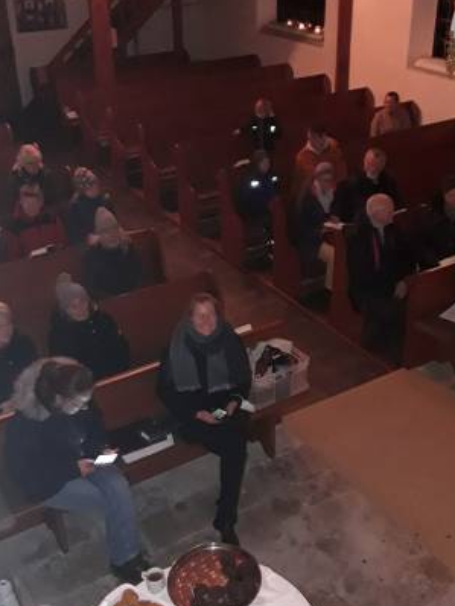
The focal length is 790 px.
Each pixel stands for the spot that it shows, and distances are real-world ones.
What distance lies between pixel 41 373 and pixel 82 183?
3130mm

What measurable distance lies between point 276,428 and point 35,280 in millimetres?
2133

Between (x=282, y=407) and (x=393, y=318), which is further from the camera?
(x=393, y=318)

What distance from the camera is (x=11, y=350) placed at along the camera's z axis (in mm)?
4982

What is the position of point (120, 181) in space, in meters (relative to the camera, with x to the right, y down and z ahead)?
(-1.38, -1.57, 10.31)

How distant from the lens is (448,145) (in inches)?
375

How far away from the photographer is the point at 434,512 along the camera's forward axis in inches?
195

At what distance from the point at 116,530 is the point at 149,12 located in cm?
1131

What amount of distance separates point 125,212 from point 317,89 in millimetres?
3698

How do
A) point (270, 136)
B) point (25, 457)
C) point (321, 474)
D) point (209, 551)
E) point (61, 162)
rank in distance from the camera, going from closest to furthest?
point (209, 551), point (25, 457), point (321, 474), point (270, 136), point (61, 162)

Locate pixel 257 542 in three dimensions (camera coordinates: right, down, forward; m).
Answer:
(0.19, 1.45, 4.76)

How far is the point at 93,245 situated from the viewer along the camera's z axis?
6.15m

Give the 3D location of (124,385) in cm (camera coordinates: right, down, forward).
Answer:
(-65, 52, 497)

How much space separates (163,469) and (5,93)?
1059cm

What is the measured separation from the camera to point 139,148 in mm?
10010

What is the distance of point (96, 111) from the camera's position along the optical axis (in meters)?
10.7

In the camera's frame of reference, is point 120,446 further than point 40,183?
No

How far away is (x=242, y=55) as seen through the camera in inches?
544

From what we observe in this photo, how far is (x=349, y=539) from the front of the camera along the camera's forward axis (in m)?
4.74

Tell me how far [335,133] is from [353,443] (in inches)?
232

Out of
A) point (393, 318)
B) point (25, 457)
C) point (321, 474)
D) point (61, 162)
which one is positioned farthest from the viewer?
point (61, 162)

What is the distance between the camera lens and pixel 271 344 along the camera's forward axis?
5.69 m

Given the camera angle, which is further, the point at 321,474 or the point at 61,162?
the point at 61,162
